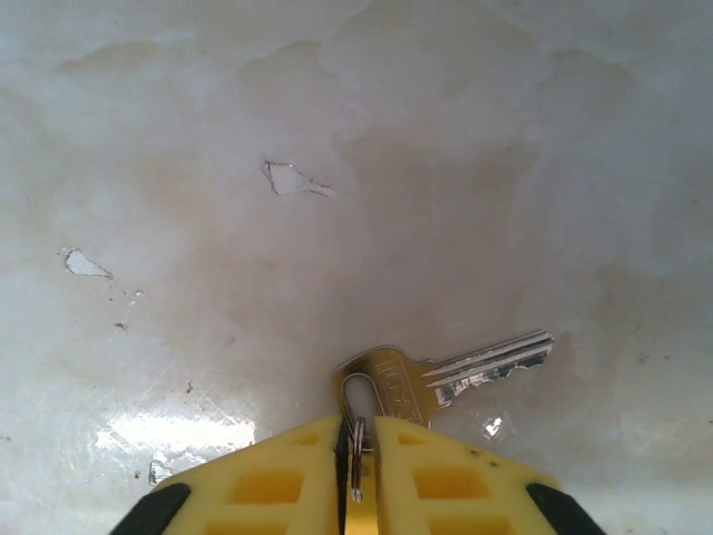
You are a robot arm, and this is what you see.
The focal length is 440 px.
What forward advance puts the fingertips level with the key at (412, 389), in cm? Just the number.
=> 1.2
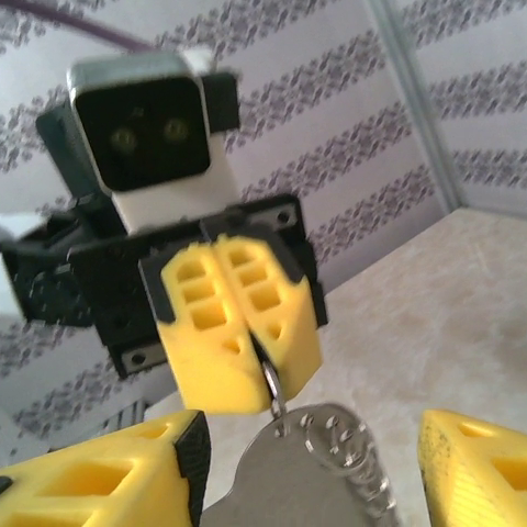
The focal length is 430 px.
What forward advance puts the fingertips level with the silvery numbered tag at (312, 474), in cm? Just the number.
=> 1.6
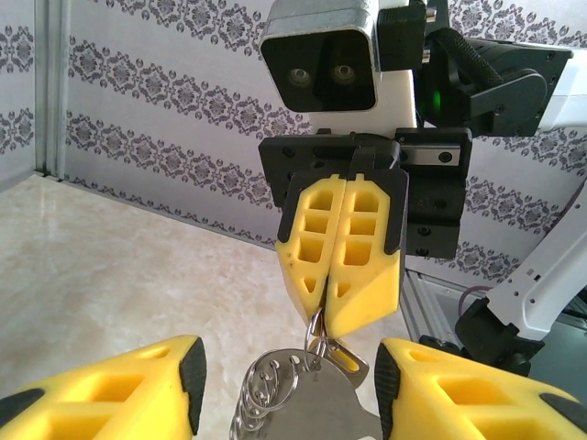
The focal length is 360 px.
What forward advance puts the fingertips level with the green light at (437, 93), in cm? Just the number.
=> 18.7
